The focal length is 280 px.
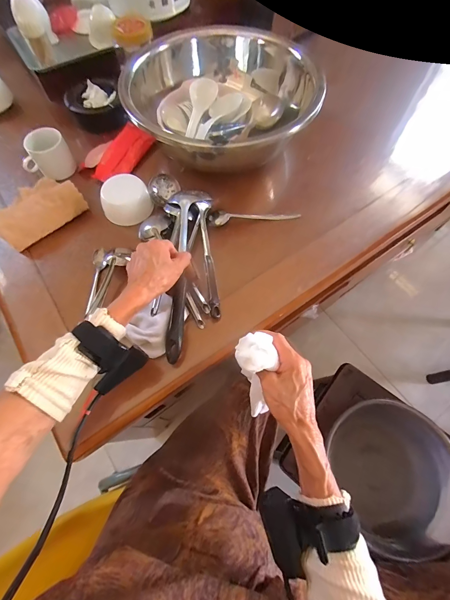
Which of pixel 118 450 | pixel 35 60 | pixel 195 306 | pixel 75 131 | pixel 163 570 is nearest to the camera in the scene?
pixel 163 570

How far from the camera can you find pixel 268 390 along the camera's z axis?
321mm

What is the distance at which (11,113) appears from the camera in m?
0.711

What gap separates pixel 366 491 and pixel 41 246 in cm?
76.7

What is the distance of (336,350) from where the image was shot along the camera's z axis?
0.907 metres

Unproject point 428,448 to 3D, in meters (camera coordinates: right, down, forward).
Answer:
(0.372, 0.271, 0.517)

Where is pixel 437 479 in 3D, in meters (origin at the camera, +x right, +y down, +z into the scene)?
(0.380, 0.322, 0.508)

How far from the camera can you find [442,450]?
0.504 meters

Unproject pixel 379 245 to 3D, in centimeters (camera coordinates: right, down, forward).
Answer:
(29.0, -10.3, 53.1)

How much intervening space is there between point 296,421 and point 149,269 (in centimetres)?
25.4

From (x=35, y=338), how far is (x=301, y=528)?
17.65 inches

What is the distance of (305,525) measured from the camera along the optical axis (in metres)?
0.285

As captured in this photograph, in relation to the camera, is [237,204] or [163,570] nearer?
[163,570]

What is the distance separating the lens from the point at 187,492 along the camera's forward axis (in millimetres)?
415

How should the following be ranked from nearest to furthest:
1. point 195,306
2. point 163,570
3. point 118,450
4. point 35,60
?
point 163,570 → point 195,306 → point 35,60 → point 118,450

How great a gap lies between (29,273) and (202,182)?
380mm

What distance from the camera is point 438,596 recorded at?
0.366 metres

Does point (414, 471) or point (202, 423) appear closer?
point (202, 423)

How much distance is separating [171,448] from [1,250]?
46.5cm

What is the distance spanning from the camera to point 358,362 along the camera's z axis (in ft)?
3.033

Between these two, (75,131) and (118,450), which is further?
(118,450)

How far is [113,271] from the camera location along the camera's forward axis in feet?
1.533

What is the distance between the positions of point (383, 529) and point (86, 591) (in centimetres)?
54.1
